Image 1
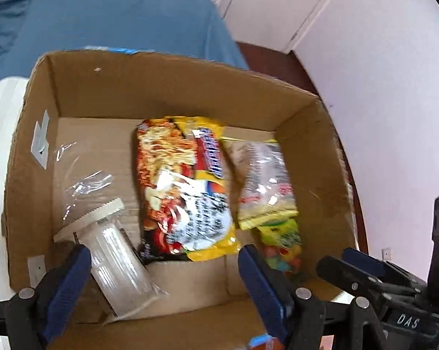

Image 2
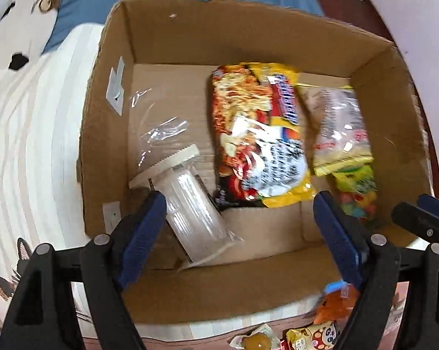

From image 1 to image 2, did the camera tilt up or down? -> down
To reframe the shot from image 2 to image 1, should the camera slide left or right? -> right
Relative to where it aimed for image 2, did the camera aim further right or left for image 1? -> right
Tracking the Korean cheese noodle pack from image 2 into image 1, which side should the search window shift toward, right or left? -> left
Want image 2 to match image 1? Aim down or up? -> up
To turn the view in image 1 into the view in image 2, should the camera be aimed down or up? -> down
